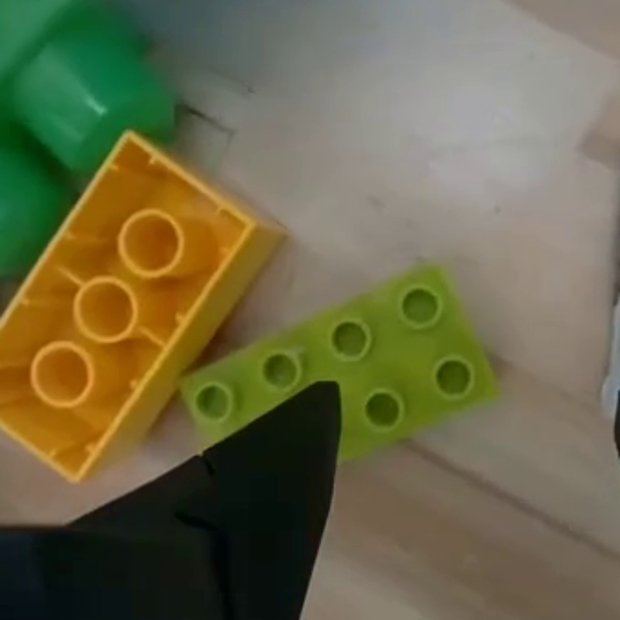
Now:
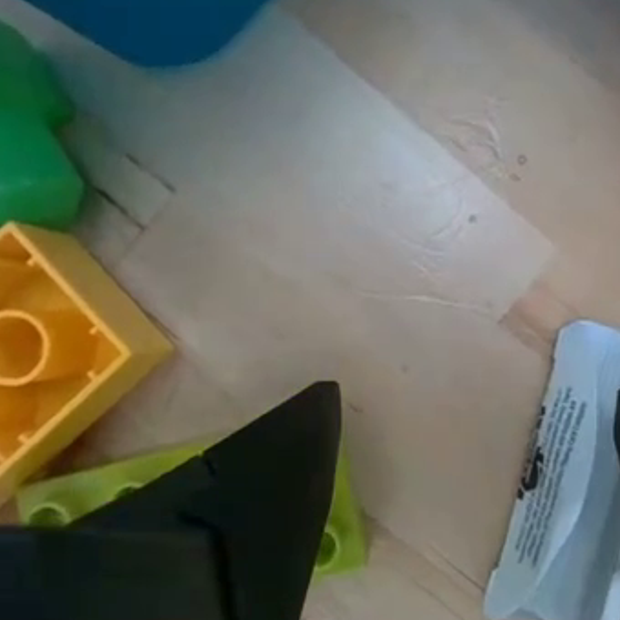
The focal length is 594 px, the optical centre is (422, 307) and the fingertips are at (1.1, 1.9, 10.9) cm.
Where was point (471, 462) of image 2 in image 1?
[568, 281]
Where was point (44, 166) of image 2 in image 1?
[140, 81]
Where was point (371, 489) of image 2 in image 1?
[489, 328]
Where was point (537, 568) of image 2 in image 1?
out of view
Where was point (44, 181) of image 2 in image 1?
[144, 94]
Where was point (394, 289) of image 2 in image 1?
[470, 140]
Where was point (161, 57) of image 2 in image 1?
out of view
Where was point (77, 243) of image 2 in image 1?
[181, 153]
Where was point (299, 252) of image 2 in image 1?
[377, 124]
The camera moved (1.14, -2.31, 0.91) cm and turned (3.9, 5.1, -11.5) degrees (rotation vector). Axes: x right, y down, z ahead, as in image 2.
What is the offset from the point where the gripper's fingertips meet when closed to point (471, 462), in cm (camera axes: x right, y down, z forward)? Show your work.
Match in image 1: (568, 281)
Lens distortion: small
Without the rotation = (568, 281) rotated by (-3.9, -5.1, 11.5) degrees = (512, 345)
Parallax in y = 345 − 462 = -117 px
Pixels from centre = 345 − 307 = 38 px
Depth = (focal length × move down − pixels from centre × move ahead) ÷ parallax = (594 × (-2.31) − 38 × 0.91) ÷ (-117) = (-1372.14 − 34.58) ÷ (-117) = -1406.72 ÷ (-117) = 12.0 cm
Right of the camera = (x − centre x) × depth ÷ focal length = (471 − 422) × 12.0 ÷ 594 = 1.0 cm
Down from the camera = (y − centre y) × depth ÷ focal length = (462 − 307) × 12.0 ÷ 594 = 3.1 cm
From the fingertips = (right, down, depth) − fingertips = (1.0, 3.1, 12.0) − (1.1, 1.9, 10.9) = (-0.1, 1.2, 1.1) cm
Between the fingers? maybe
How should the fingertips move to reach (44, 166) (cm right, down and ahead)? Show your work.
Match in image 1: (140, 81)
Lens distortion: small
Without the rotation = (140, 81) rotated by (-3.9, -5.1, 11.5) degrees = (130, 60)
Parallax in y = 60 − 166 = -106 px
Pixels from centre = 60 − 307 = -247 px
Depth = (focal length × move down − pixels from centre × move ahead) ÷ parallax = (594 × (-2.31) − (-247) × 0.91) ÷ (-106) = (-1372.14 − (-224.77)) ÷ (-106) = -1147.37 ÷ (-106) = 10.8 cm
Right of the camera = (x − centre x) × depth ÷ focal length = (44 − 422) × 10.8 ÷ 594 = -6.9 cm
Down from the camera = (y − centre y) × depth ÷ focal length = (166 − 307) × 10.8 ÷ 594 = -2.6 cm
From the fingertips = (right, down, depth) − fingertips = (-6.9, -2.6, 10.8) − (1.1, 1.9, 10.9) = (-8.0, -4.5, -0.1) cm
Between the fingers? no
